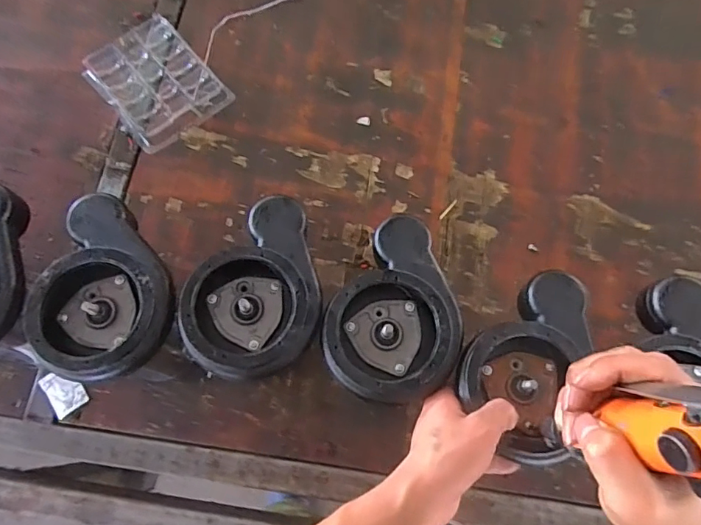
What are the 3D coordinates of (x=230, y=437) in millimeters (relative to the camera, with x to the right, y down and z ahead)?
(-145, 212, 589)

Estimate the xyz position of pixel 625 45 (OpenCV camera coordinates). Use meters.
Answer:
(0.429, -0.339, 0.761)

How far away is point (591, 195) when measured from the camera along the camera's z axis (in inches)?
27.02

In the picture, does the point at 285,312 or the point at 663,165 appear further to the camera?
the point at 663,165

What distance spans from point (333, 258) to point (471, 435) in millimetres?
330

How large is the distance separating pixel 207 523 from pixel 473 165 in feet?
1.834

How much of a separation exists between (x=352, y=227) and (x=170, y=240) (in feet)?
0.792

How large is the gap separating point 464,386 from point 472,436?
53 millimetres

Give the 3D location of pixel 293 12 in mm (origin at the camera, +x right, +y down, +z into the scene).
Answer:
(-90, -394, 769)

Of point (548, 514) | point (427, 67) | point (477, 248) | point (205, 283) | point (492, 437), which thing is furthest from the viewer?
point (427, 67)

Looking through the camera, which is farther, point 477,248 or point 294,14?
point 294,14

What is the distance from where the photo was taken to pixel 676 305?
440mm

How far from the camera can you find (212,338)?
1.408ft

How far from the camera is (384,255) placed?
44.9 cm

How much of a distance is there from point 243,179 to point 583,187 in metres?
0.477

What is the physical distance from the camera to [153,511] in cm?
54.1

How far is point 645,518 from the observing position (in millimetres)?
250

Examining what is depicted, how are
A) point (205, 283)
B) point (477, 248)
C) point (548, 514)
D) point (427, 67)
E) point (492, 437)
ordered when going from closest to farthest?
point (492, 437) → point (205, 283) → point (548, 514) → point (477, 248) → point (427, 67)

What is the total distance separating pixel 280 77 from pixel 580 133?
0.443 meters

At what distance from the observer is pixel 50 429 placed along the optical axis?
574mm

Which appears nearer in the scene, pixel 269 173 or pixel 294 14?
pixel 269 173

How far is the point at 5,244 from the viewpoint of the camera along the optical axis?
0.442 meters

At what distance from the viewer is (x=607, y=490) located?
254mm
